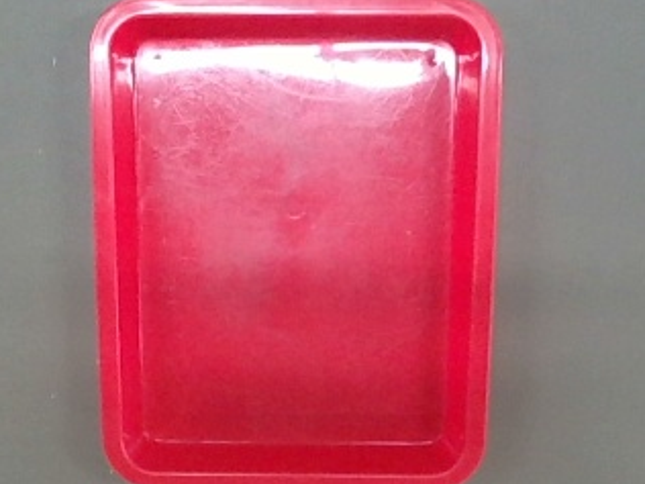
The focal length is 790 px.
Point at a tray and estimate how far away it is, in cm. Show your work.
Location: (294, 148)
Edge pixels: (96, 243), (492, 243)
Size in pixels = 492 − 96 = 396 px
True size ≈ 26.2 cm
Depth = focal length × true size ÷ size in pixels = 790 × 26.2 ÷ 396 = 52.3 cm
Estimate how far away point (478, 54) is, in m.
0.504
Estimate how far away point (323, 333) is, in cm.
56.1
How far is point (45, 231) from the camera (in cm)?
55.5
